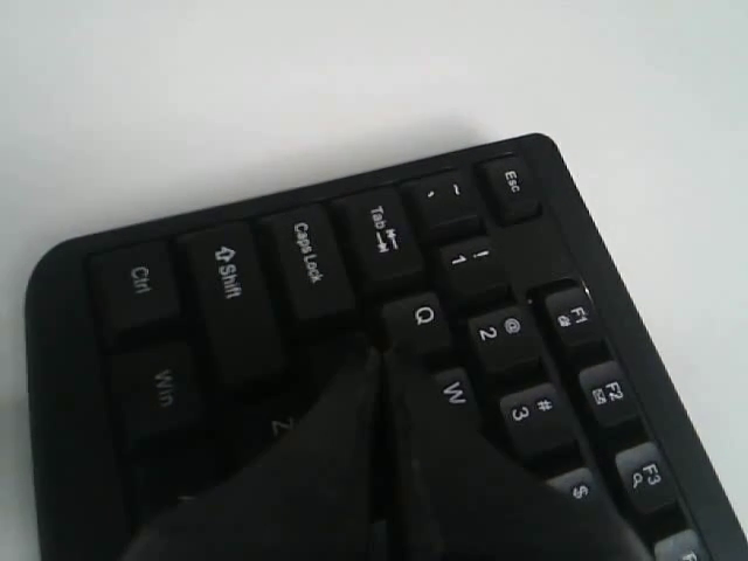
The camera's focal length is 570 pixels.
How far to the side of the end effector does the keyboard @ column 291, row 263 lie? Use a full sentence. Answer "missing" if you can't see it. Answer: Lining my fingers up with the keyboard @ column 291, row 263 takes a sideways move of 0.020 m to the left.
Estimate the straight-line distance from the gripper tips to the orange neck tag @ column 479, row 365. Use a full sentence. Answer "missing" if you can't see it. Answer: missing
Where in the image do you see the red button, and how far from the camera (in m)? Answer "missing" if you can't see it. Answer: missing
